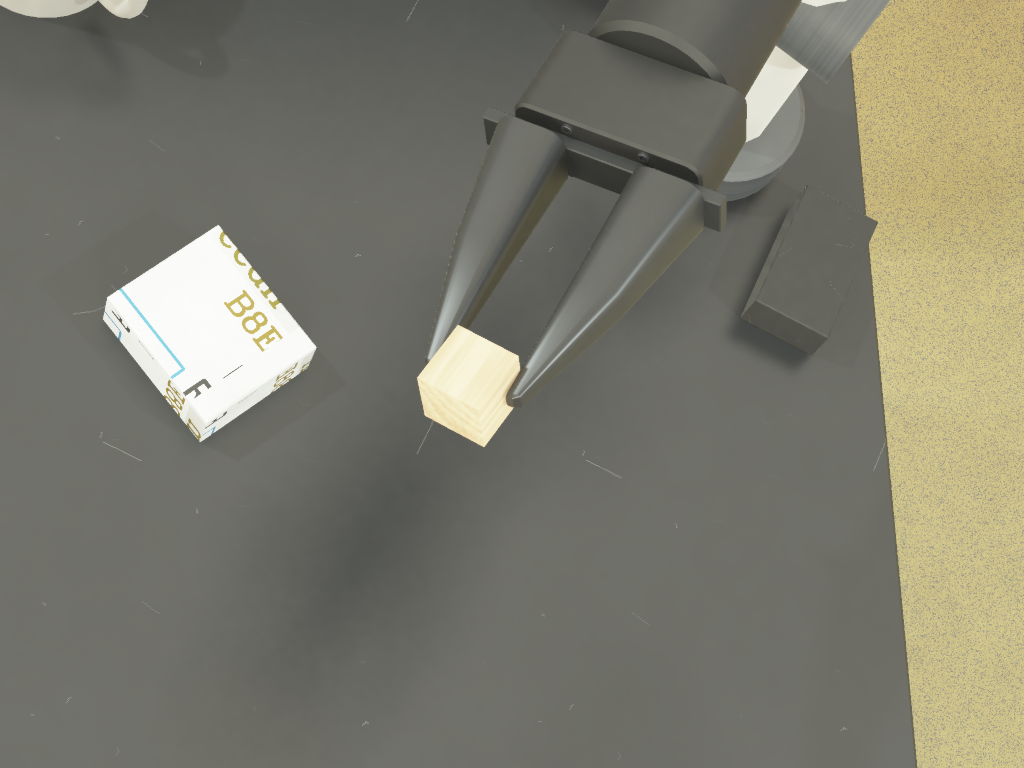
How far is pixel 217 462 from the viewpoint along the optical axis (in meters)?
1.247

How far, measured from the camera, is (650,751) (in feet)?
4.091

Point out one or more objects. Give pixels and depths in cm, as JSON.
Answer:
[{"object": "box", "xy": [208, 332], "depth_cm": 123.5}]

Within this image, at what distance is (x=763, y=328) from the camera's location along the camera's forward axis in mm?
1340

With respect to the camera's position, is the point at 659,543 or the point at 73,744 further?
the point at 659,543

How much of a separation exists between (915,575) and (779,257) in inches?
39.70

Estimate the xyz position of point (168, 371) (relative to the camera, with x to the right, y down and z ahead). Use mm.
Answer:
(-171, -6, 1224)

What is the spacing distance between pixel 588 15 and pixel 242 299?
281mm

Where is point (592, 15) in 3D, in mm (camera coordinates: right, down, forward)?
(45, -208, 1386)

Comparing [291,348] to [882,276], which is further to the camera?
[882,276]

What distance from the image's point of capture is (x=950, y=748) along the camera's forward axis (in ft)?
7.313

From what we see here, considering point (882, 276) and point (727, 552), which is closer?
point (727, 552)

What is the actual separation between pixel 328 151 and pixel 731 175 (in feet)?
0.715

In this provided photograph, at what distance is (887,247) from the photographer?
2.392m

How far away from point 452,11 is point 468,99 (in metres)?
0.054

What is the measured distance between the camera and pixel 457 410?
93.3cm

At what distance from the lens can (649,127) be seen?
979 mm

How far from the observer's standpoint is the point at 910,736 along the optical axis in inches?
50.47
